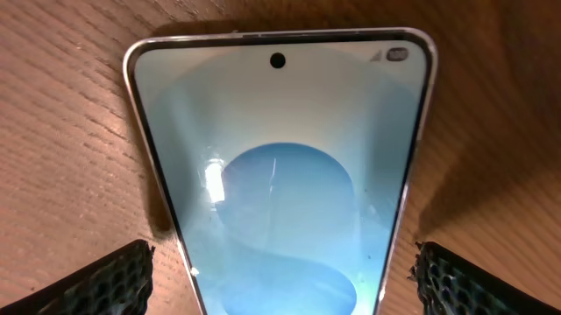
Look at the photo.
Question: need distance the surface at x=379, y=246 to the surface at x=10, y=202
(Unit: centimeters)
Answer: approx 12.5 centimeters

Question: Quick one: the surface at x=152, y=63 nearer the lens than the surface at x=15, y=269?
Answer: Yep

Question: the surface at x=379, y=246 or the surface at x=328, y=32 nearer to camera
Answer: It looks like the surface at x=328, y=32 is nearer.

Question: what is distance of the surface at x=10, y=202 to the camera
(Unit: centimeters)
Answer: That's 9.2 centimeters.

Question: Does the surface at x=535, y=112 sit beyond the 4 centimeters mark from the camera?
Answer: Yep

